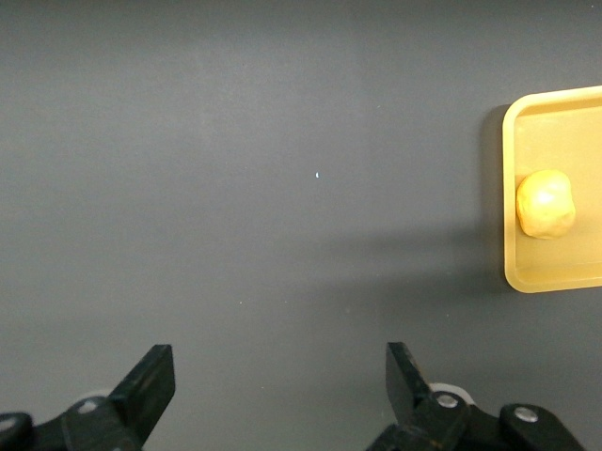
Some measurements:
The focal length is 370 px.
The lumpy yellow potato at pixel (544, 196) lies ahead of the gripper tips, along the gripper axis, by 29.7 cm.
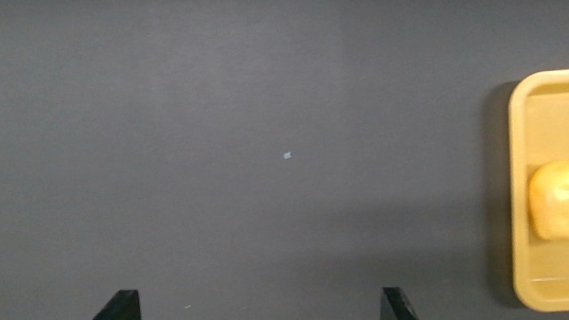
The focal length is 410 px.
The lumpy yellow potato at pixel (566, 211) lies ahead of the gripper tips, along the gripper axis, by 25.2 cm.
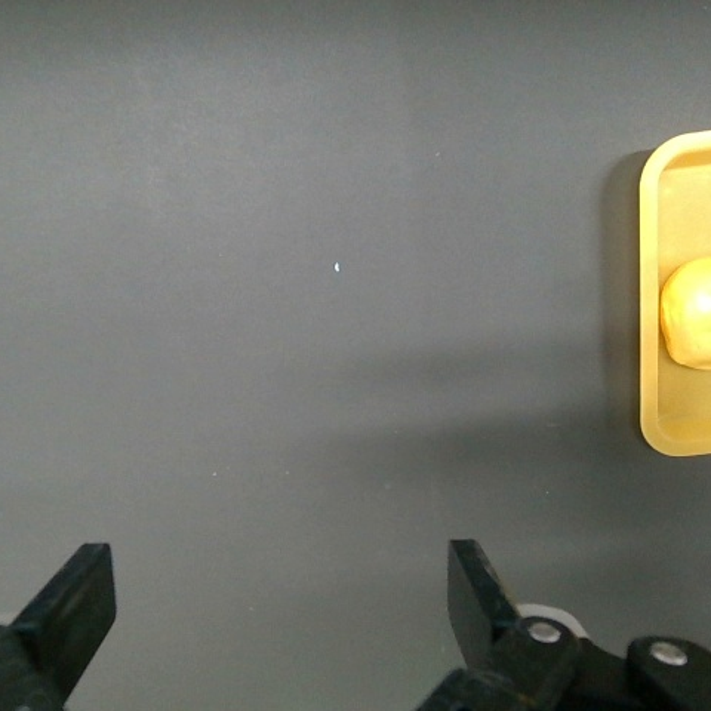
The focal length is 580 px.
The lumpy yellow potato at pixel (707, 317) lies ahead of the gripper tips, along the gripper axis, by 28.3 cm.
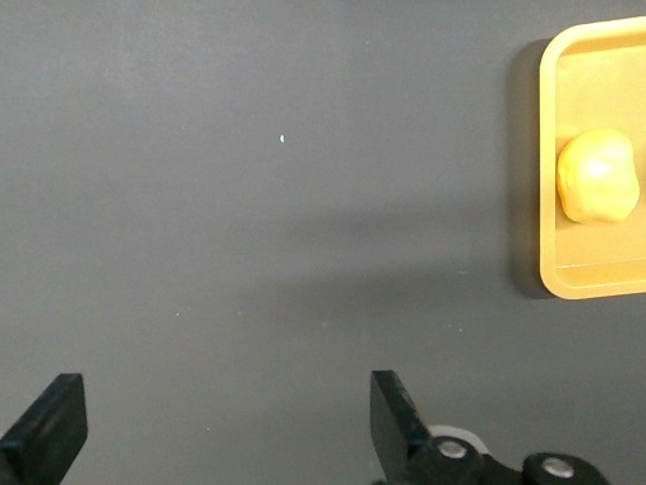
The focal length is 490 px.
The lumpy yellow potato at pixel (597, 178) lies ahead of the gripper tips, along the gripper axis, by 28.4 cm.
